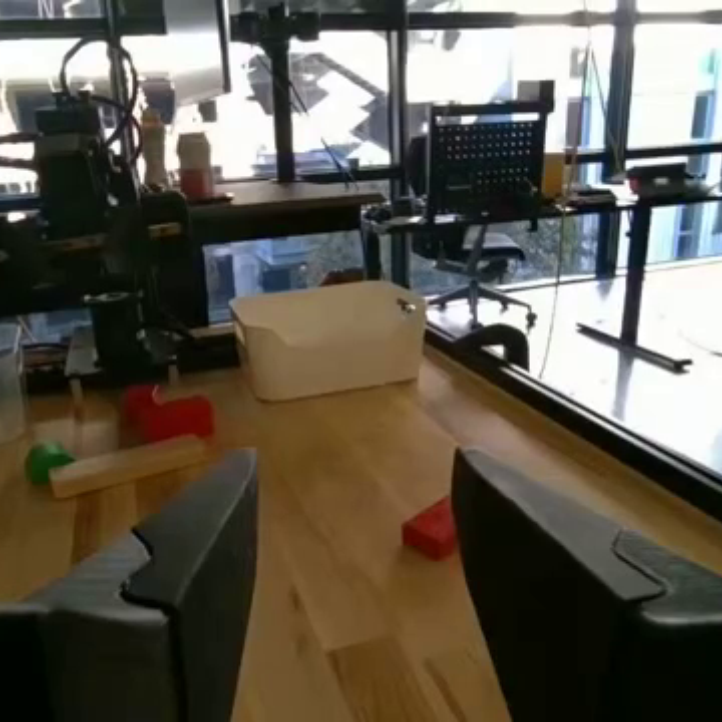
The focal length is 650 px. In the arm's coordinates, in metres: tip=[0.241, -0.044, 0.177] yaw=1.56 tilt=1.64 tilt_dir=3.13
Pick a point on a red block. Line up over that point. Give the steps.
Red block: pixel (430, 532)
Going straight down, the gripper lands: below the image
Error right in the image ≈ 0.060 m
Error up in the image ≈ 0.262 m
Image right, in the arm's axes = (cos(yaw), sin(yaw)) = (cos(1.56), sin(1.56)) = (0.011, 1.000)
Image up, in the arm's axes = (-sin(yaw), cos(yaw)) = (-1.000, 0.011)
Move = error right × image right + error up × image up = 0.060 × (0.011, 1.000) + 0.262 × (-1.000, 0.011) = (-0.261, 0.063) m
New position = tip + move = (0.241, -0.044) + (-0.261, 0.063) = (-0.020, 0.019) m
Length of the move = √((-0.261)² + 0.063²) = 0.268 m
Already lined up (within 0.02 m)? 0.268 ≥ 0.02, so no
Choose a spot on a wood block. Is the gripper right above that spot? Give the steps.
Wood block: pixel (117, 468)
Going straight down, the gripper lands: below the image
Error right in the image ≈ -0.168 m
Error up in the image ≈ 0.373 m
Image right, in the arm's axes = (cos(yaw), sin(yaw)) = (cos(1.56), sin(1.56)) = (0.011, 1.000)
Image up, in the arm's axes = (-sin(yaw), cos(yaw)) = (-1.000, 0.011)
Move = error right × image right + error up × image up = -0.168 × (0.011, 1.000) + 0.373 × (-1.000, 0.011) = (-0.375, -0.164) m
New position = tip + move = (0.241, -0.044) + (-0.375, -0.164) = (-0.134, -0.208) m
Length of the move = √((-0.375)² + (-0.164)²) = 0.409 m
Lined up (within 0.02 m)? 0.409 ≥ 0.02, so no
